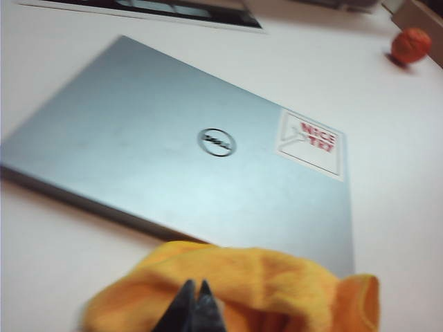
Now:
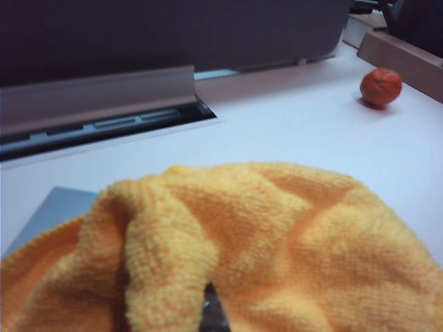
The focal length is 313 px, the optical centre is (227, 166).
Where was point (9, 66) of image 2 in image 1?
out of view
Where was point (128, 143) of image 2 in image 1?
[180, 24]
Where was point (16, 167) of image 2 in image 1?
[79, 12]
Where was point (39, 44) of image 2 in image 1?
out of view
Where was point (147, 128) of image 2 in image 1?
[198, 17]
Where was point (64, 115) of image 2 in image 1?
out of view
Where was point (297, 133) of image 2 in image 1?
[331, 64]
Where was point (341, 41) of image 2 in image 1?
[380, 3]
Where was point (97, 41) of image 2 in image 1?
out of view
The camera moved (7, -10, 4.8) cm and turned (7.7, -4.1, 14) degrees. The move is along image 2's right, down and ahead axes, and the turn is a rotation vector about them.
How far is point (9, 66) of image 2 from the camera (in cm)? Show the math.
Match in image 1: out of view, so can't triangulate
Estimated depth ~ 46.4 cm
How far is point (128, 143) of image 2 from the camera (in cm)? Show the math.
Match in image 1: (180, 24)
Lens distortion: small
With the camera's turn undone = (180, 24) rotated by (-7.7, 4.1, -14) degrees = (178, 85)
Parallax in y = 85 - 143 = -58 px
Pixels from centre = 85 - 166 = -81 px
Depth = (focal length * move down - pixels from centre * move ahead) / parallax = (313 * (-10) - (-81) * 4.8) / (-58) = (-3130 - (-388.8)) / (-58) = -2741.2 / (-58) = 47.3 cm
